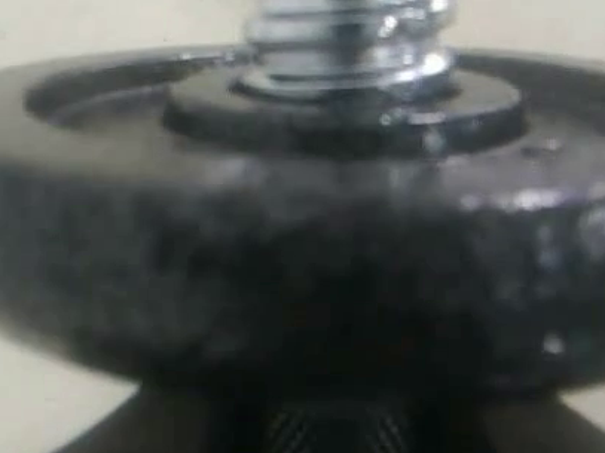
viewer distance to the surface at (240, 2) ... 26 centimetres.
depth reading for the surface at (70, 389) ... 24 centimetres.
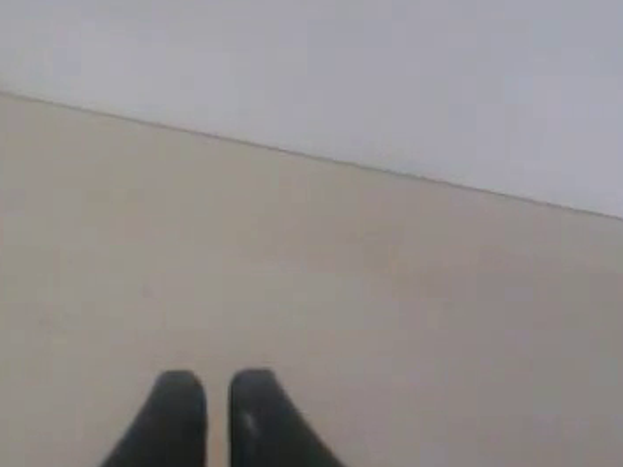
viewer distance to the surface at (67, 143) ... 66 centimetres.
depth reading for the surface at (198, 97) ... 63 centimetres.
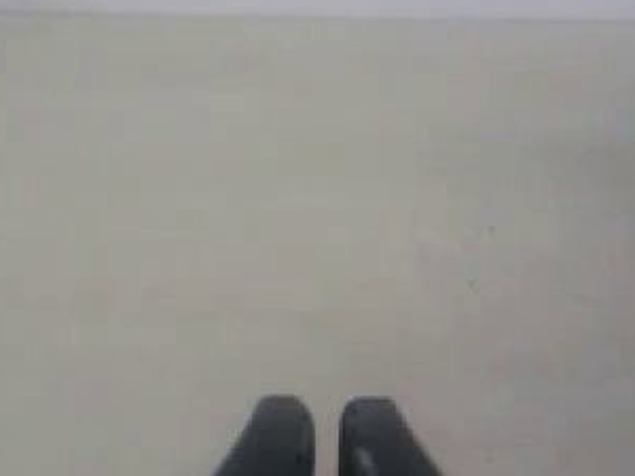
viewer distance to the surface at (388, 157) ... 53 centimetres.
depth reading for the surface at (216, 64) ... 62 centimetres.
